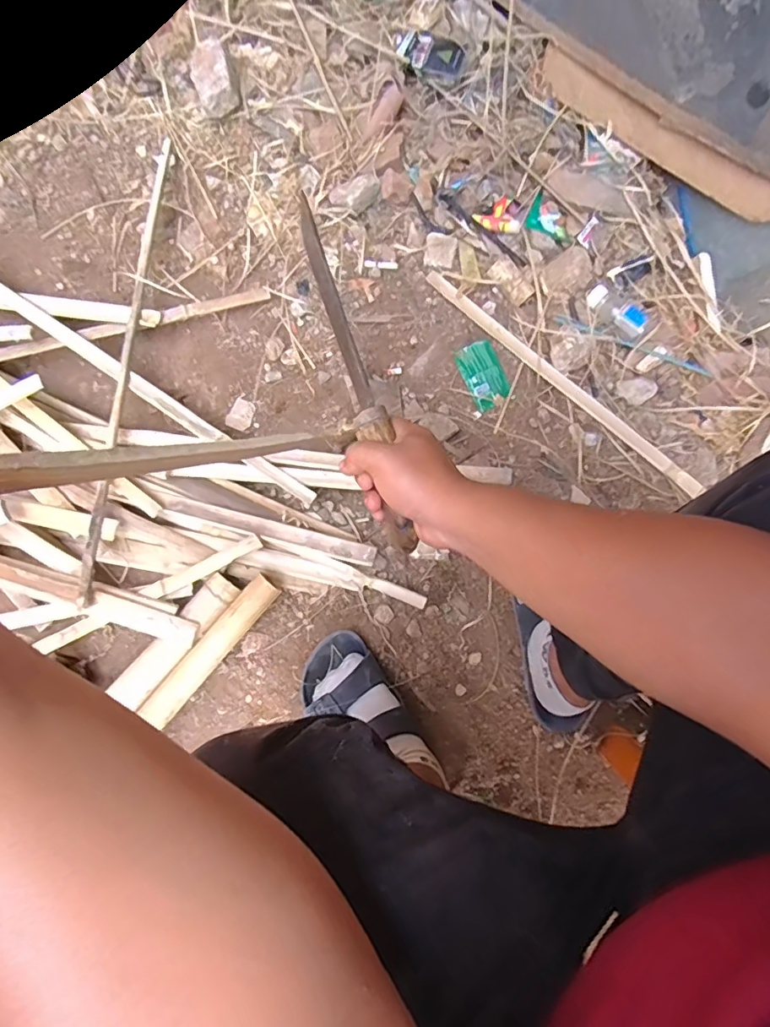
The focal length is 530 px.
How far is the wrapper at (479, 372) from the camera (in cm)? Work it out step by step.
Opposite edges: (464, 347), (494, 407)
Physical span: about 9.7 cm
Apparent span = sqrt((494 - 464)^2 + (407 - 347)^2) = 67 px
Distance = focal length * physical span / apparent span = 530 * 9.7 / 67 = 76.7 cm
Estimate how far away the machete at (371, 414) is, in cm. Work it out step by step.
Opposite edges: (298, 194), (413, 552)
Physical span: about 32.8 cm
Apparent span = sqrt((413 - 298)^2 + (552 - 194)^2) = 376 px
Distance = focal length * physical span / apparent span = 530 * 32.8 / 376 = 46.2 cm
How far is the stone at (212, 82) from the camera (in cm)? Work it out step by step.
Opposite edges: (200, 42), (228, 115)
Physical span: about 12.4 cm
Apparent span = sqrt((228 - 200)^2 + (115 - 42)^2) = 78 px
Distance = focal length * physical span / apparent span = 530 * 12.4 / 78 = 84.3 cm
